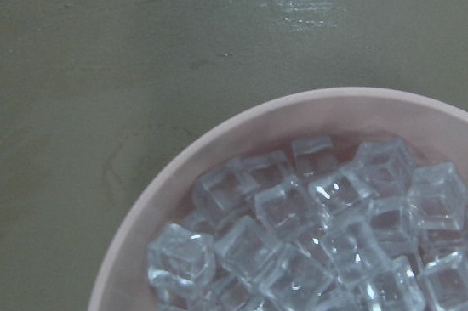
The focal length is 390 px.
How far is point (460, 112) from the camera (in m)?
0.168
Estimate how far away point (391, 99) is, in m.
0.181
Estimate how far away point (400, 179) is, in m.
0.206
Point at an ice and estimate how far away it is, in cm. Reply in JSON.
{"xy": [180, 256], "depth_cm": 20.0}
